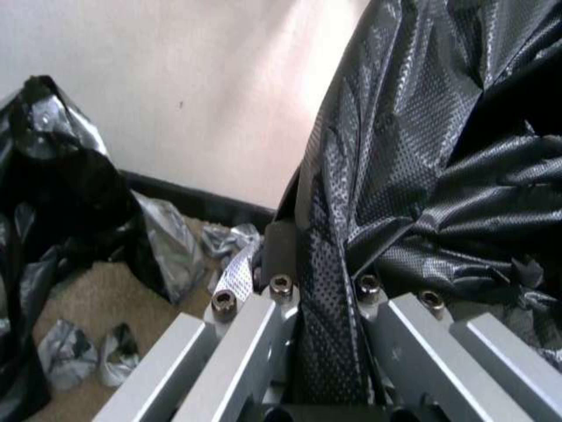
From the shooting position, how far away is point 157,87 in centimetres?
37.8

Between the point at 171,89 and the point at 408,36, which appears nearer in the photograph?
the point at 408,36

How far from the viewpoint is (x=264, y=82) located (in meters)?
0.383

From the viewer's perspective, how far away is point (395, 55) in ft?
0.384

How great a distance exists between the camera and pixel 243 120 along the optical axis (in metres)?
0.415

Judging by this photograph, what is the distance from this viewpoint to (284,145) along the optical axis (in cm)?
44.3

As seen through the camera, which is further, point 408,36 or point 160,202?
point 160,202

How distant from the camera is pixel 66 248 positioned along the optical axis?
0.361 meters

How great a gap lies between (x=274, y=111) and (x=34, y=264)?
0.328m

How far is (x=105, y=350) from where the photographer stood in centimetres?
36.0

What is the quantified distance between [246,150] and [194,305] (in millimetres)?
195

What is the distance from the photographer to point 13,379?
307 mm

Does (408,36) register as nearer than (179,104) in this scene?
Yes

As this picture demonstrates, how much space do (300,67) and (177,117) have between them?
0.179 m

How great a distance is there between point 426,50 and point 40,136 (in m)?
0.314

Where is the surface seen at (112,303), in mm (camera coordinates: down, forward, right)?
(95, 392, -232)

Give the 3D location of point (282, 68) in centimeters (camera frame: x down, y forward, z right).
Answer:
(-13.9, 37.4, 0.1)
